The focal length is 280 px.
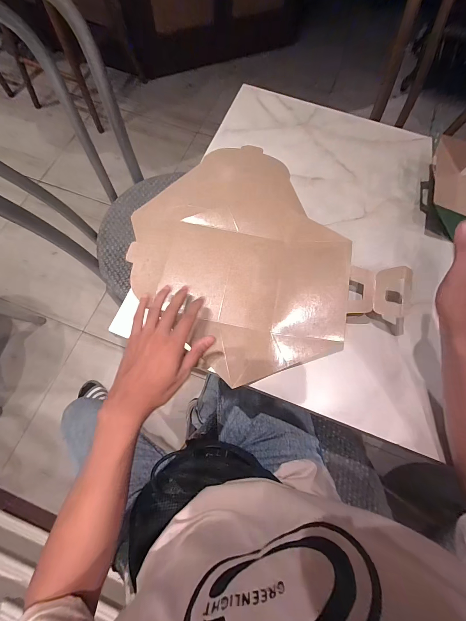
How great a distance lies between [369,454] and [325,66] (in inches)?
78.40

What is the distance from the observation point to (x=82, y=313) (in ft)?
4.145

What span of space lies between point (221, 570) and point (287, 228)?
0.451 m

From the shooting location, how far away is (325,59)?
1572 mm

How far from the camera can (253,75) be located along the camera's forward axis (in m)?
1.704

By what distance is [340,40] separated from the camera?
4.890 ft

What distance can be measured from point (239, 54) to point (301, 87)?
41.2cm

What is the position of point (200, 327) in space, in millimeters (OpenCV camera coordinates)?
(-50, 26, 421)

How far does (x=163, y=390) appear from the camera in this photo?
1.113 ft

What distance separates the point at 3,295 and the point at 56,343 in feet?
0.935

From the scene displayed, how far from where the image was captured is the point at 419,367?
414 millimetres

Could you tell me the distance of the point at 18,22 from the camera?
0.495m

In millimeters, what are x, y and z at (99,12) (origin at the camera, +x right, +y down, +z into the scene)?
(-627, -1402, 1313)

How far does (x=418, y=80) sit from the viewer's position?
2.493 ft

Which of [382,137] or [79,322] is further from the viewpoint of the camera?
[79,322]

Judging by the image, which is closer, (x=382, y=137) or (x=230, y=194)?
(x=230, y=194)

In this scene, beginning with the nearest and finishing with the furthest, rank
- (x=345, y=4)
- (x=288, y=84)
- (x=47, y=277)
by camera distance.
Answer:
(x=47, y=277) < (x=345, y=4) < (x=288, y=84)

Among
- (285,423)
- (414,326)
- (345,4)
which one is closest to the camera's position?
(414,326)

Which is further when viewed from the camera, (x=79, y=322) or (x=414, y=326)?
(x=79, y=322)

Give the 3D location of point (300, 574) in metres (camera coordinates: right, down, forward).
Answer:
(0.055, 0.214, 0.227)

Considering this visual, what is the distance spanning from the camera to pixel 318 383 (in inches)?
15.89

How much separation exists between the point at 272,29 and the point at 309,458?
6.890 feet

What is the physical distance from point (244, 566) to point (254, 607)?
55 mm
